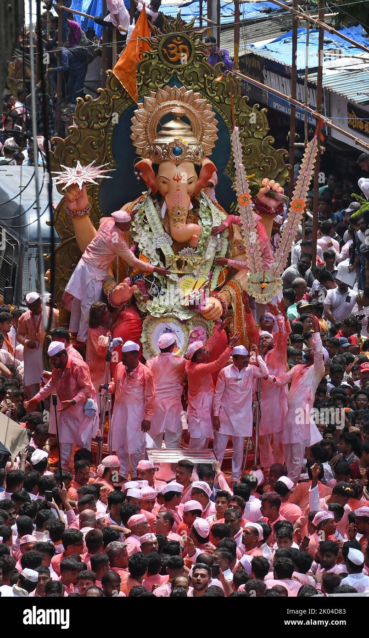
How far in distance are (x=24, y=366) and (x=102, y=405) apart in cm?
135

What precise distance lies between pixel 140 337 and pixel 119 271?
29.3 inches

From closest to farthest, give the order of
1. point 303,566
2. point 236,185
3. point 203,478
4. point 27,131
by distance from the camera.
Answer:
point 303,566 → point 203,478 → point 236,185 → point 27,131

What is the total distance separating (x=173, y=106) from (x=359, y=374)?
11.1ft

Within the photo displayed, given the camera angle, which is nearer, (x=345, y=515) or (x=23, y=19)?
(x=23, y=19)

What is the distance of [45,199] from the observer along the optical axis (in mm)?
17234

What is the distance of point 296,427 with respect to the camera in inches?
530

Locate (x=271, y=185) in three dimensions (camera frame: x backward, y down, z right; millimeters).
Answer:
(-14562, -1391, 905)

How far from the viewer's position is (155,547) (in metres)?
10.1

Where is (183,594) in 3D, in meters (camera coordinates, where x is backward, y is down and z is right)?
(-8.74, 1.72, 0.00)

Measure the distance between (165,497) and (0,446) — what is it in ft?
4.66

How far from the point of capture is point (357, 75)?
21.7 m

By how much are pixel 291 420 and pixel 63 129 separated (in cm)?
821

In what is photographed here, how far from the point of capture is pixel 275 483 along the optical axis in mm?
12219

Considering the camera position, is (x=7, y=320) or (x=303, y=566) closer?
(x=303, y=566)

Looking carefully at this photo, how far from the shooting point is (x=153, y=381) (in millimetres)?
13336

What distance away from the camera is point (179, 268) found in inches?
570

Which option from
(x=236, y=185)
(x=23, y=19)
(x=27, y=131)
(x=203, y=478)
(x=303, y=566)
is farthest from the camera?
(x=27, y=131)

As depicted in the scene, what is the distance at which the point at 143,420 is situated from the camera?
515 inches

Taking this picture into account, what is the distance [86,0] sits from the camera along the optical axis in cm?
2128

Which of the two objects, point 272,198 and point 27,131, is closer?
point 272,198

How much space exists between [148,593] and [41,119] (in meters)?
10.5

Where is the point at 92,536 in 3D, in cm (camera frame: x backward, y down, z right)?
(-1001, 156, -66)
